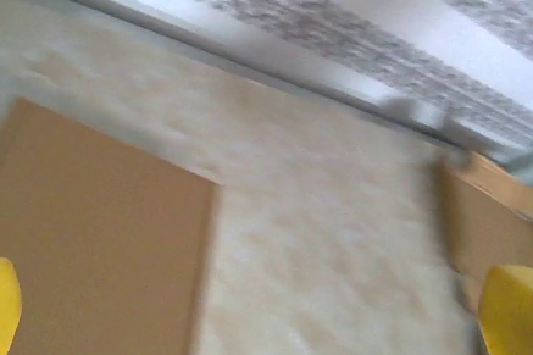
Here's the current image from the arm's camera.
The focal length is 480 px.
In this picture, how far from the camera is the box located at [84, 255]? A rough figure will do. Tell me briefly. Close to 27 cm.
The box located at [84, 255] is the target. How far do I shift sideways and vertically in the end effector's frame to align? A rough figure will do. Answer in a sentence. Move 9 cm to the left and 12 cm down.
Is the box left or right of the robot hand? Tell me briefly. Left, as far as I can tell.
